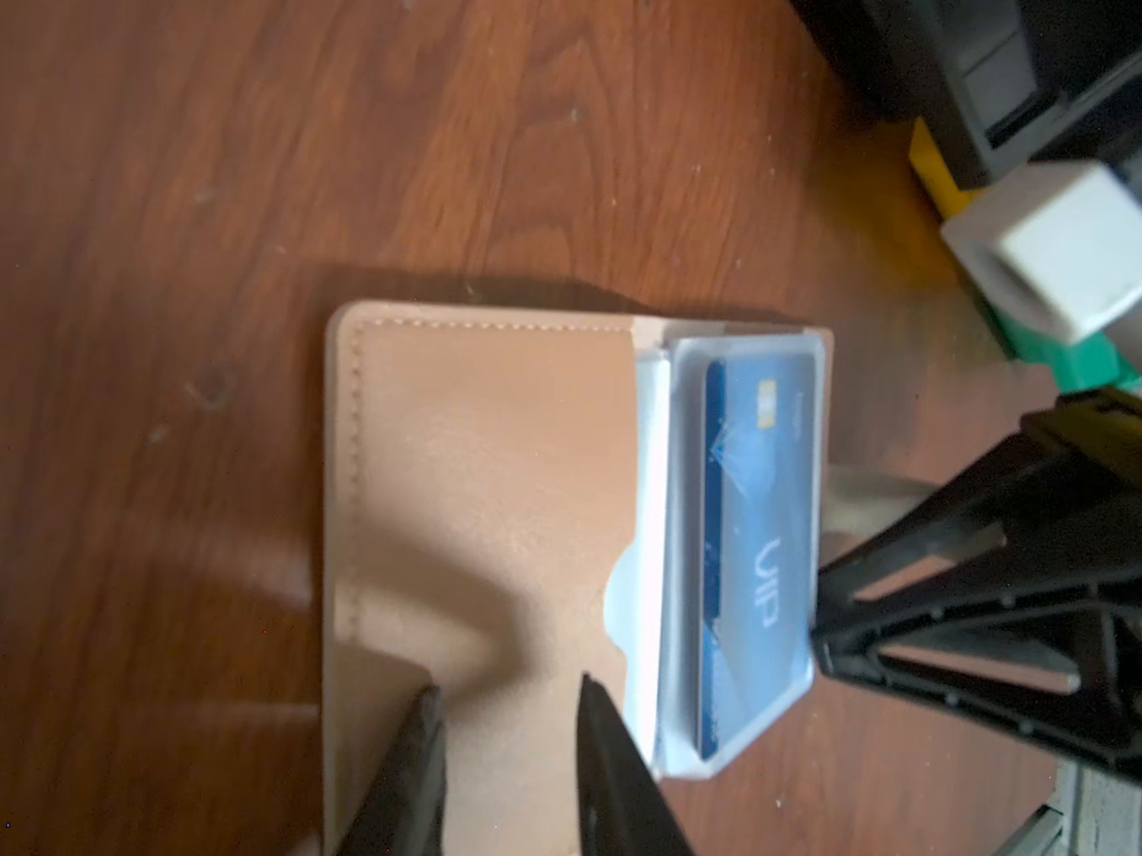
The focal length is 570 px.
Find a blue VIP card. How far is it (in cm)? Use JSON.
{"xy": [760, 422], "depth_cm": 14.5}
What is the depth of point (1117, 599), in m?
0.12
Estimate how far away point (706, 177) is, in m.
0.14
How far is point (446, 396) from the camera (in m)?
0.09
